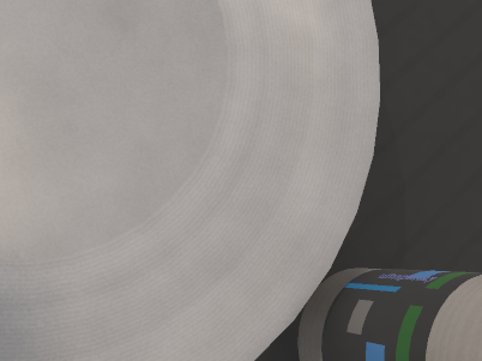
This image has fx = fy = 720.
(1) How far would my fingertips travel in a straight line to get to the bottle at (444, 320)? Roughly is fine.
Solution: About 0.09 m straight-line.
(2) Tell me which way, left or right, the TCP should go for the plate at (89, 73).
Solution: For the plate at (89, 73), it's left.
(3) Is the plate at (89, 73) still farther away than 0.2 m along the line the tool tip is pointing? Return a boolean.
Solution: false
